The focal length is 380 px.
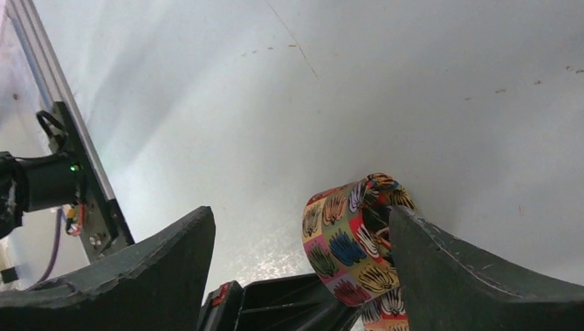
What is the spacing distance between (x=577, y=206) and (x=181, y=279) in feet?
0.545

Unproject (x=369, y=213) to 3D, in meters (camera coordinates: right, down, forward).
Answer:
(0.040, 0.025, 0.191)

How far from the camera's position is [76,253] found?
54.8 cm

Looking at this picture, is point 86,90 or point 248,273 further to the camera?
point 86,90

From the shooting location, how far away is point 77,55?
451 millimetres

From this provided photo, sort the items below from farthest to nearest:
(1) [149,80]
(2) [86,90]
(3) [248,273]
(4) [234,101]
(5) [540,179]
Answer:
(2) [86,90], (1) [149,80], (3) [248,273], (4) [234,101], (5) [540,179]

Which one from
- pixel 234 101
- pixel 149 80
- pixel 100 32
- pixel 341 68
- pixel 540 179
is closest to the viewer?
pixel 540 179

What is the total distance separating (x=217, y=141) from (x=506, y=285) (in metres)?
0.265

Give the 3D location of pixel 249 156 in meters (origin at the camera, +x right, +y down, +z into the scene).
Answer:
(-0.033, -0.007, 0.288)

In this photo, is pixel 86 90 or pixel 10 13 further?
pixel 10 13

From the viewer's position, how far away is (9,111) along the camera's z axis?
64.7cm

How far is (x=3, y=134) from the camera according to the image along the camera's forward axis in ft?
2.243

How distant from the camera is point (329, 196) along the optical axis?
20.5 cm

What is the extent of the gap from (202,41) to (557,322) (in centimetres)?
30.1

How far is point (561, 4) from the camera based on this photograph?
15.3 centimetres

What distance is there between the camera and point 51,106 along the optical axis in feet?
1.719

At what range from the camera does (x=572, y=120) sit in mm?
157

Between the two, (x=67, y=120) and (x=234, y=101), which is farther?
(x=67, y=120)

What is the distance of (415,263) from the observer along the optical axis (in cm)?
11.3

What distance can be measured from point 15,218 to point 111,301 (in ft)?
1.467

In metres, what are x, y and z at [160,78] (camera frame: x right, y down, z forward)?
(-0.121, -0.080, 0.348)

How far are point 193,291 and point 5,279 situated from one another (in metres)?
0.896

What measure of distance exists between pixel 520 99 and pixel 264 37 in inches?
6.51
